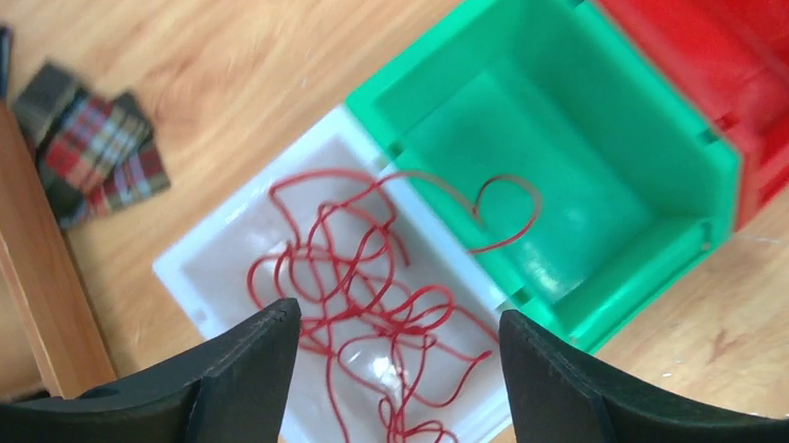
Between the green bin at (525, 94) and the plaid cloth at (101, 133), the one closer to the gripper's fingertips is the green bin.
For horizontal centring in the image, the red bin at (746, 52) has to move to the left.
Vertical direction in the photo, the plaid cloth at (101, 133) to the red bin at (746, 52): up.
